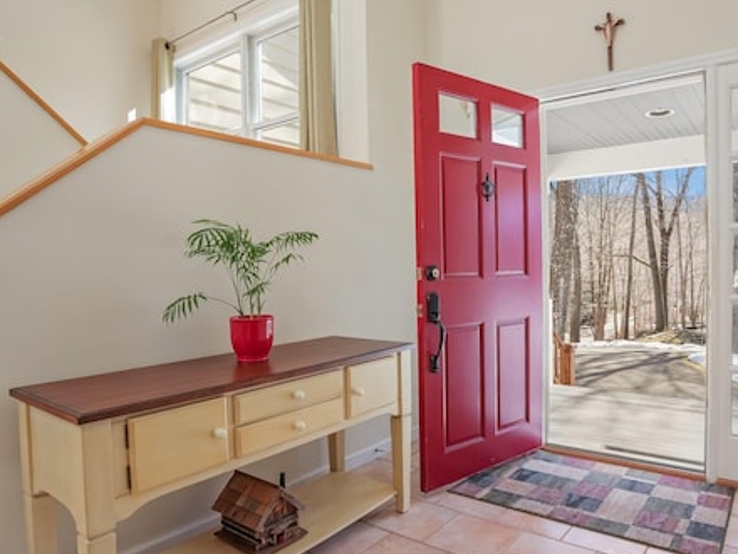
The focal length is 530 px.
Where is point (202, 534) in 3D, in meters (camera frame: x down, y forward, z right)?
(1.00, 2.12, -0.64)

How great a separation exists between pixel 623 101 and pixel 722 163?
2.07 metres

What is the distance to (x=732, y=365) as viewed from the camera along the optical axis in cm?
248

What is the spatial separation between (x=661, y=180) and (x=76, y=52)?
694 cm

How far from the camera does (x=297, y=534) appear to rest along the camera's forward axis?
204 centimetres

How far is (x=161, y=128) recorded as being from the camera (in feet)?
7.07

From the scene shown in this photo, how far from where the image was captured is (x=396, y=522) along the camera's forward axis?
92.2 inches

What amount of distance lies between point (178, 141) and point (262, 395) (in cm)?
109

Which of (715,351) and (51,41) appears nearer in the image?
(715,351)

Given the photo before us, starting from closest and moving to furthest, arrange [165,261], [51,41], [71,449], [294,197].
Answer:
[71,449] < [165,261] < [294,197] < [51,41]

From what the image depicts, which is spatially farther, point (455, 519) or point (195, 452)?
point (455, 519)

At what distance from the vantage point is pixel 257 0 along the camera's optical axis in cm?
385

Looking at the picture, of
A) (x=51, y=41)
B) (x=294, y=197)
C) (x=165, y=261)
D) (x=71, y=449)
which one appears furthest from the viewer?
(x=51, y=41)

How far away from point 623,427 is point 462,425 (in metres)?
1.63

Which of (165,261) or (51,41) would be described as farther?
(51,41)

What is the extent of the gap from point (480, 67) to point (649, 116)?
2.33m

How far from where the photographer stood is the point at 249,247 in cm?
206

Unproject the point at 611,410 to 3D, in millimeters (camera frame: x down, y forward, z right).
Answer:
(1082, 4102, 1969)

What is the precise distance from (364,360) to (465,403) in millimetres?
800

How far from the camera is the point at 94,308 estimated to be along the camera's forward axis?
198 centimetres

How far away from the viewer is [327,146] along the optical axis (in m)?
3.13

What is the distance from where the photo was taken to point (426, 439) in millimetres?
2570

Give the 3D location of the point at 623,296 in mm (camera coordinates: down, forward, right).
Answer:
(286, 7444, 3753)
